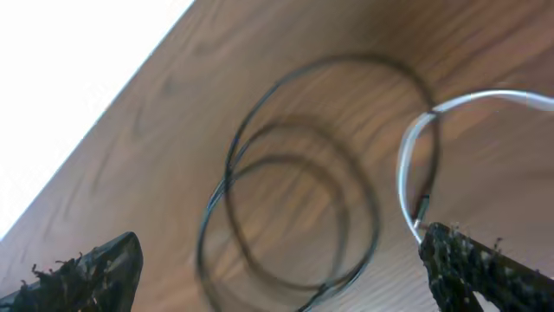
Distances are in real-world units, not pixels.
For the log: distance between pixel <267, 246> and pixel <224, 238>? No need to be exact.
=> 6 centimeters
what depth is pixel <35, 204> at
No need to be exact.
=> 59 centimeters
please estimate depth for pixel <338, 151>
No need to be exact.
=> 28 centimeters
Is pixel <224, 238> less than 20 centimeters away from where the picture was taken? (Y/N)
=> N
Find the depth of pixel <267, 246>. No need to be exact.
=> 31 centimeters
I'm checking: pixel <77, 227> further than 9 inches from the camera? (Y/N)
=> Y
